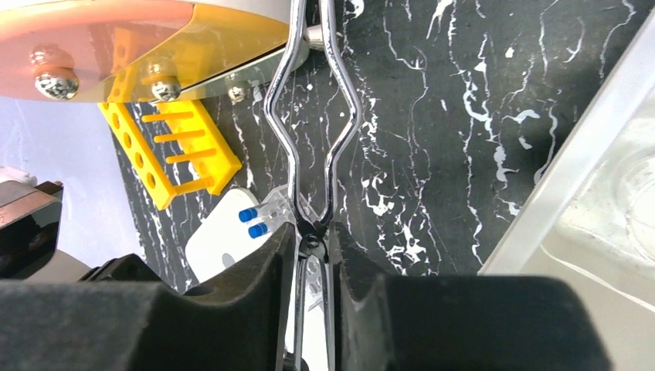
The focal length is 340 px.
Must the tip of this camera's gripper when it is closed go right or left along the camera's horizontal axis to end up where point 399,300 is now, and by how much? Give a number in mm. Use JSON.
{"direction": "right", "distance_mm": 17}

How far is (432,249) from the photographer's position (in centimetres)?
31.9

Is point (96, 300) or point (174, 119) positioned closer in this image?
point (96, 300)

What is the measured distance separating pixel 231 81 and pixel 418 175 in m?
0.20

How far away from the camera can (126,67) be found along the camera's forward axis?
0.23 m

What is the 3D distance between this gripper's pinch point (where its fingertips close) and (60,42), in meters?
0.16

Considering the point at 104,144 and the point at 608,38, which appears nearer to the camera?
the point at 608,38

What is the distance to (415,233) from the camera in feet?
1.07

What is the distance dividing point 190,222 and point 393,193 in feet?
1.24

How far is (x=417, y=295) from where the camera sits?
0.04 meters

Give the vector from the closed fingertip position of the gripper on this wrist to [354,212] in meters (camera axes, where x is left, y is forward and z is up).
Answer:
(-0.037, 0.212, -0.008)

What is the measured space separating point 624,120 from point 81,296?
0.490ft

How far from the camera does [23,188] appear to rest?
156 mm

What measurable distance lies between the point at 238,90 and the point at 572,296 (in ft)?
1.09

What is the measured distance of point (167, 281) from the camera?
66.8 cm

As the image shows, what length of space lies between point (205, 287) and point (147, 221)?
0.67 m

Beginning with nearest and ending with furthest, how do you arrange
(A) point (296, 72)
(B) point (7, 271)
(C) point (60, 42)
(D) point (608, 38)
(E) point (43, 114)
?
1. (B) point (7, 271)
2. (C) point (60, 42)
3. (D) point (608, 38)
4. (A) point (296, 72)
5. (E) point (43, 114)

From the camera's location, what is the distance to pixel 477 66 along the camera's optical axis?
0.26m

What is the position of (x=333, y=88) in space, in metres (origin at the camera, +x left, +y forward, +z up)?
(-0.005, 0.339, 0.101)

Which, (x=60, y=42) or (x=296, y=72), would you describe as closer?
(x=60, y=42)

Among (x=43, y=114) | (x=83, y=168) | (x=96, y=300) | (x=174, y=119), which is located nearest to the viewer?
(x=96, y=300)

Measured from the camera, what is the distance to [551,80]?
0.770 ft

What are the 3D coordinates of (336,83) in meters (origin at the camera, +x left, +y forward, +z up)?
(-0.008, 0.335, 0.105)

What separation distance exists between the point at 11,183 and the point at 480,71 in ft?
0.98

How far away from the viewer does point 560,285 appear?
1.36 inches

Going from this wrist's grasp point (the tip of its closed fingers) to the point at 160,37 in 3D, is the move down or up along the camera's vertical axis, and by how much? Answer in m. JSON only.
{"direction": "up", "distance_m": 0.103}

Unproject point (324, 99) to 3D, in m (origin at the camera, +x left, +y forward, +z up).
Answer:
(0.004, 0.349, 0.093)
